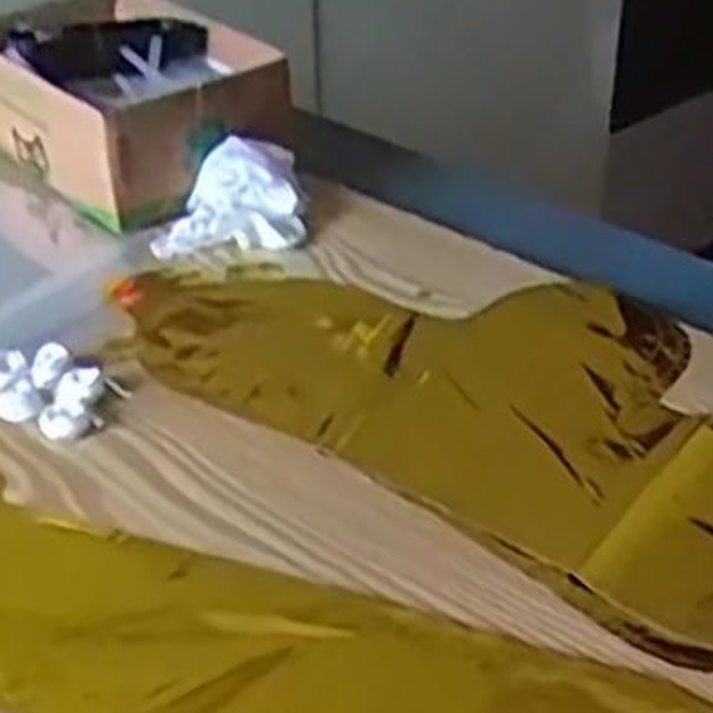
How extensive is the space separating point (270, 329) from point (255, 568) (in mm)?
171

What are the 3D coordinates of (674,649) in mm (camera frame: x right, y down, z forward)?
(111, 102, 426)

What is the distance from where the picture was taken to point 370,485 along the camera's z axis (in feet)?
1.677

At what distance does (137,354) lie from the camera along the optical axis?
61.0 centimetres

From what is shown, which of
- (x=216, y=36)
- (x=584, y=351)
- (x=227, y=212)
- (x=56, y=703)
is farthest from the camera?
(x=216, y=36)

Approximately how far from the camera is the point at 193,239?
700 mm

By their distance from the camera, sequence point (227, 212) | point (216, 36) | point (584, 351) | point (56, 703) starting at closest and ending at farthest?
point (56, 703) < point (584, 351) < point (227, 212) < point (216, 36)

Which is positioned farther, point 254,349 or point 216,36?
point 216,36

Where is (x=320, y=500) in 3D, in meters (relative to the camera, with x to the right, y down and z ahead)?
(-0.015, 0.058, 0.508)

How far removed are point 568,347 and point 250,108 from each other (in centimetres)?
26.5

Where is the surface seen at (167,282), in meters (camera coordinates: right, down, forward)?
(-0.100, -0.038, 0.674)

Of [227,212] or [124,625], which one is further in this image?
[227,212]

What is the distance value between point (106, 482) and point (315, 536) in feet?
0.309

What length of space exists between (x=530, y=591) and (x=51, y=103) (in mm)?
423

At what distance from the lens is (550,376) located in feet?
1.877

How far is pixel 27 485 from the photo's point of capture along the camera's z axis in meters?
0.523

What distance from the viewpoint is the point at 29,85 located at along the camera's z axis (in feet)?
2.394

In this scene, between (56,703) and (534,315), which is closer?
(56,703)

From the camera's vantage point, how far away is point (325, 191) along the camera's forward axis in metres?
0.765

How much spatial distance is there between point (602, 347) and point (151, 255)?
25.9cm

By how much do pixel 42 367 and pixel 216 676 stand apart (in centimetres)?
21.1

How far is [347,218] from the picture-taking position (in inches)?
28.97

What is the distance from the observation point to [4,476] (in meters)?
0.529
